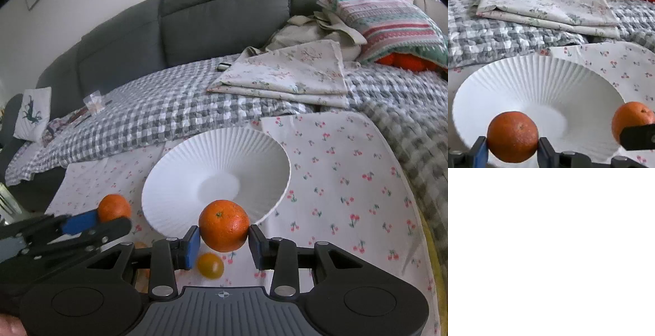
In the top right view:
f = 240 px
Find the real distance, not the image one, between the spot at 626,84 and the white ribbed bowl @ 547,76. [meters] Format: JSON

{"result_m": 0.135}

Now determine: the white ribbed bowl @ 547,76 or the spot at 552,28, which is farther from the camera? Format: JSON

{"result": "spot at 552,28"}

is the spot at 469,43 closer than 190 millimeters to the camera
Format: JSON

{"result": false}

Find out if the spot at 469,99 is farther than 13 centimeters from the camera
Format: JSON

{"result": true}

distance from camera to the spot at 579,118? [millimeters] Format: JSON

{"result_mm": 306}

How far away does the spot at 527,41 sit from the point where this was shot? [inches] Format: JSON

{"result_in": 16.6}

